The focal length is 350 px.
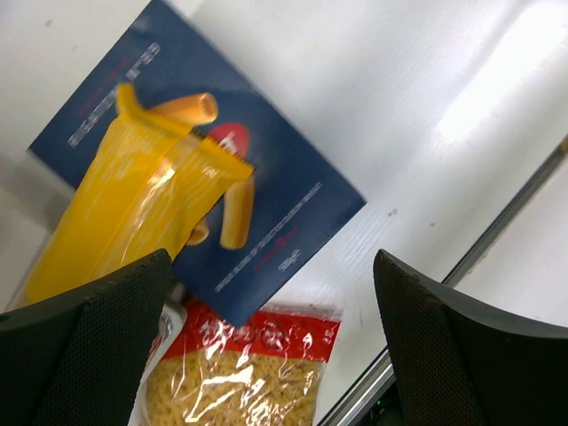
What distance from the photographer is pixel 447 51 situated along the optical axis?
0.299 meters

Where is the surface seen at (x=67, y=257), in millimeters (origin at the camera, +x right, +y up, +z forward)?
(-131, -25, 209)

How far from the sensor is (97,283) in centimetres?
10.3

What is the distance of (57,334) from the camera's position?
0.074 meters

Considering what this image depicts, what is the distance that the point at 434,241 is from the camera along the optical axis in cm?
33.0

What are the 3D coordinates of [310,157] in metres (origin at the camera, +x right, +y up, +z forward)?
(0.018, 0.040, 0.238)

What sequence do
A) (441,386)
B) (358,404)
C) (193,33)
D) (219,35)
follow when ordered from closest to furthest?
(441,386), (193,33), (219,35), (358,404)

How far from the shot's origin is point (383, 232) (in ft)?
1.074

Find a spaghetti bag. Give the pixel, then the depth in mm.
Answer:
(133,204), 201 mm

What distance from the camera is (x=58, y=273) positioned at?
211 mm

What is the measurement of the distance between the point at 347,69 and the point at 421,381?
10.56 inches

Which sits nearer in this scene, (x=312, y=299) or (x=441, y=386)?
(x=441, y=386)

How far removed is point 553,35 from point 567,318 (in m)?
0.267

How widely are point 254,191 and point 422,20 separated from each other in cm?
21.0

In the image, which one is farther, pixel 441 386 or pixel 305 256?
pixel 305 256

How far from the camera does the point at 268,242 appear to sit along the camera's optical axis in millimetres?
246

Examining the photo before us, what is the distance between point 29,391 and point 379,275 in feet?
0.362

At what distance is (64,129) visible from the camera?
0.231 m
